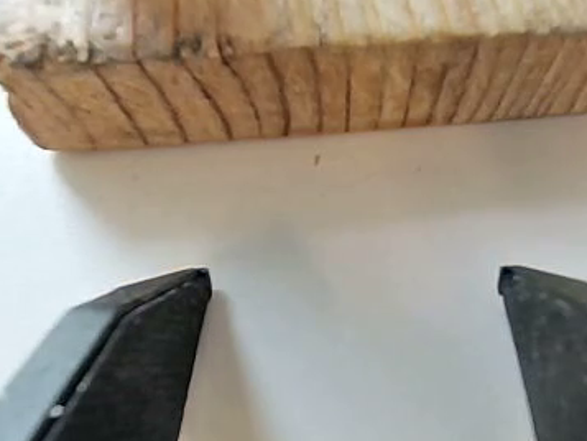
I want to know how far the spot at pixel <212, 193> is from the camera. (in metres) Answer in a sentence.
From where the picture was taken, the spot at pixel <212, 193> is about 0.115 metres away.
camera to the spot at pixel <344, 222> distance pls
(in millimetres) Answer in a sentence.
The camera is separated from the spot at pixel <344, 222> by 110 millimetres.
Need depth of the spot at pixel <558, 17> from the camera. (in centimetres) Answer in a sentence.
Looking through the camera, the spot at pixel <558, 17> is about 9.7 centimetres away.
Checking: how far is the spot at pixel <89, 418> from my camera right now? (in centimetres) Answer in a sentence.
Measured from the camera, the spot at pixel <89, 418> is 6.5 centimetres away.
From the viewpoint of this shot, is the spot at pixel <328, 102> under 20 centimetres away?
yes
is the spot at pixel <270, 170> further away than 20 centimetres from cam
no
